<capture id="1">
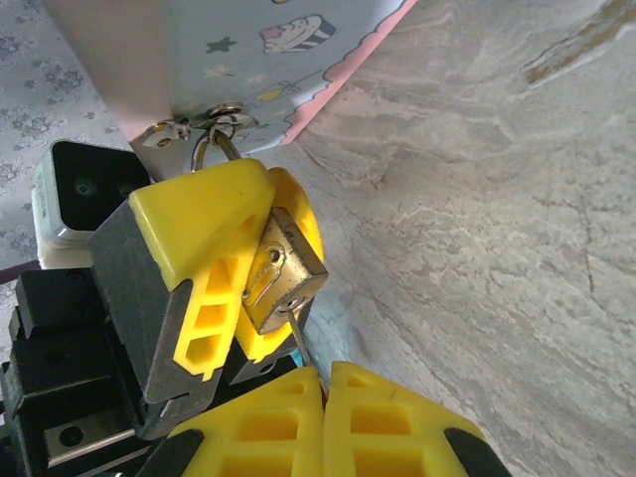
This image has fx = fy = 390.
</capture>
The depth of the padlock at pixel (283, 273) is 10.9 cm.
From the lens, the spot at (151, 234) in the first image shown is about 10.0 cm away.
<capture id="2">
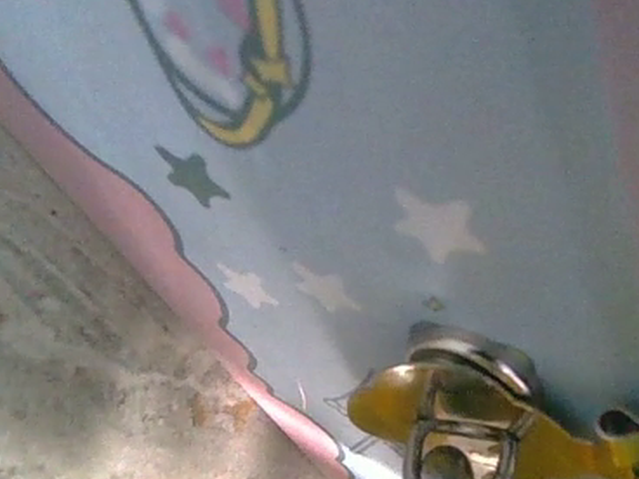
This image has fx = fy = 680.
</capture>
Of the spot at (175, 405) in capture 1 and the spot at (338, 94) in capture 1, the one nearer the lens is the spot at (175, 405) in capture 1.
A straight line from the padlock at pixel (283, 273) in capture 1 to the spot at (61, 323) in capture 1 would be 7.7 cm long.
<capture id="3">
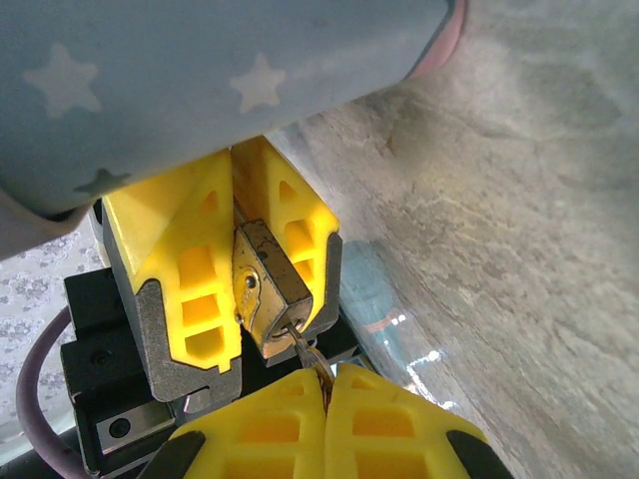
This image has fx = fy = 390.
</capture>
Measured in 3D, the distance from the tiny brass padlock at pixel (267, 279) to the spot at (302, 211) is 2.5 cm.
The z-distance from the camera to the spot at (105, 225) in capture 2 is 7.6 cm.
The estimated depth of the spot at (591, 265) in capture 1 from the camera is 7.7 cm.
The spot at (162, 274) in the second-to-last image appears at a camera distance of 8.0 cm.
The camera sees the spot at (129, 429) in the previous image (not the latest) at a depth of 8.3 cm.
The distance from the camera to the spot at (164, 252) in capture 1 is 9.7 cm.
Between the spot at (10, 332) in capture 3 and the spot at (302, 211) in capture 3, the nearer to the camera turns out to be the spot at (302, 211) in capture 3.
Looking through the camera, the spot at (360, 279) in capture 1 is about 18.6 cm away.
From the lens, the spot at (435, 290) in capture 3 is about 10.4 cm away.
